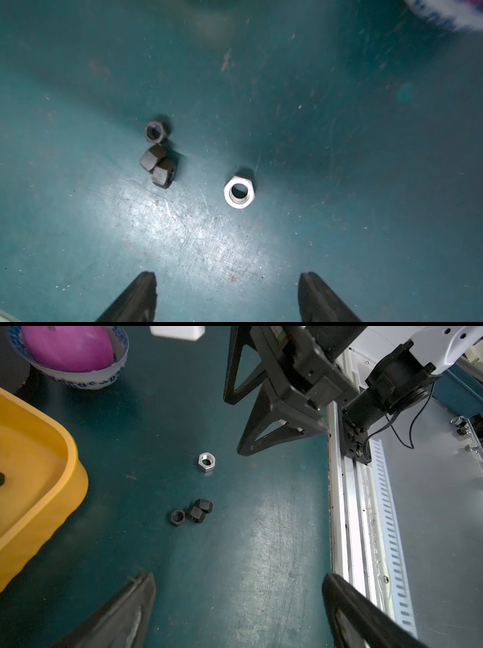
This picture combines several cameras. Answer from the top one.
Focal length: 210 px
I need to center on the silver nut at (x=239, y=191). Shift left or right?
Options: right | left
right
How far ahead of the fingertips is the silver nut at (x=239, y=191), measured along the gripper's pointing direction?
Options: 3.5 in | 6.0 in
3.5 in
